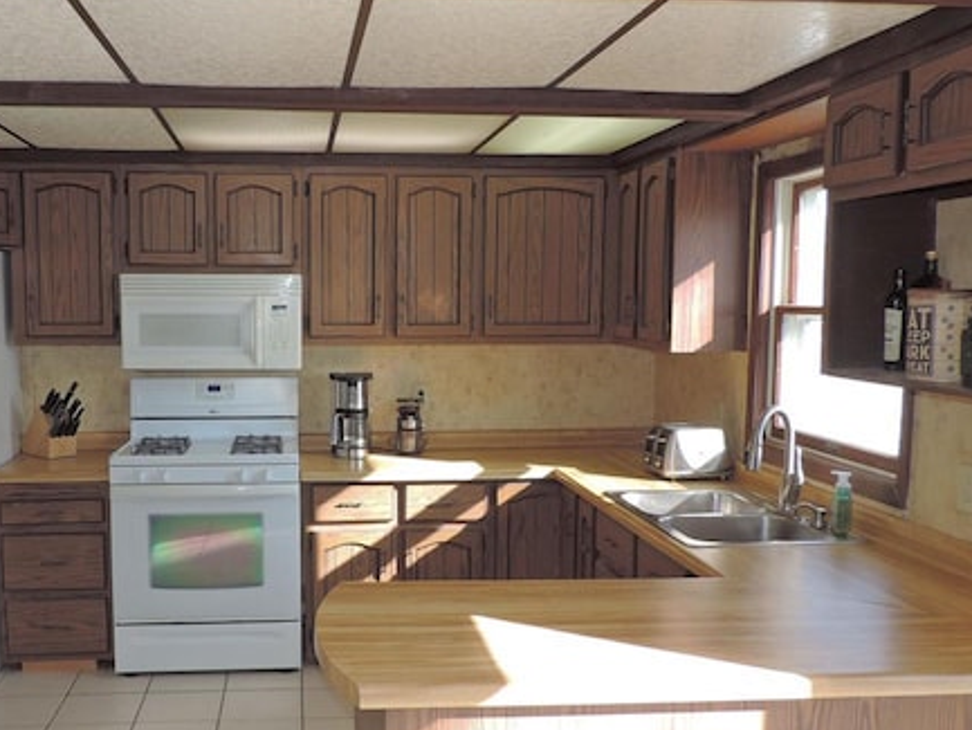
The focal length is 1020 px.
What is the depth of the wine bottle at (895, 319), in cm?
240.0
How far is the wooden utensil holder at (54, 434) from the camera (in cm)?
438.3
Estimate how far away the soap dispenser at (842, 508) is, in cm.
292.6
